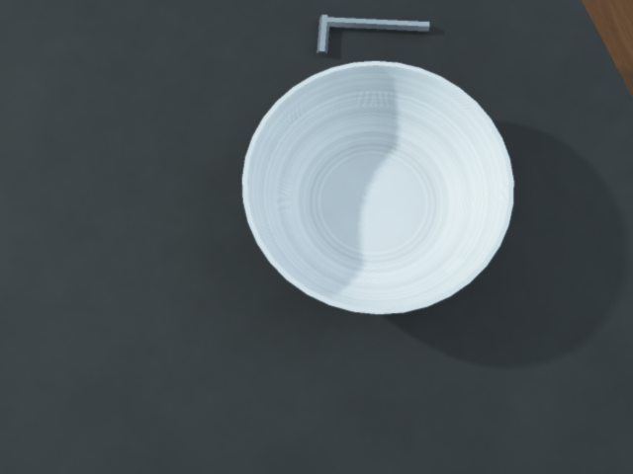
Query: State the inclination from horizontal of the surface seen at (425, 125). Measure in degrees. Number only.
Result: 40
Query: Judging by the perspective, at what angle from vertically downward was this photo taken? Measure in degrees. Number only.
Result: 17
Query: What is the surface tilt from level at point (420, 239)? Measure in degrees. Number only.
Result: 5
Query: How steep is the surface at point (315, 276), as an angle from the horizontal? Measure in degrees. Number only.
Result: 50
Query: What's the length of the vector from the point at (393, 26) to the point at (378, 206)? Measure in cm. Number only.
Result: 14
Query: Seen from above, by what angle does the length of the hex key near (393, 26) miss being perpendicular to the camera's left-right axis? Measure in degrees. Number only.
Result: 82
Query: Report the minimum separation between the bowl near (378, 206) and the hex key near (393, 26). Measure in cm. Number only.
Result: 5
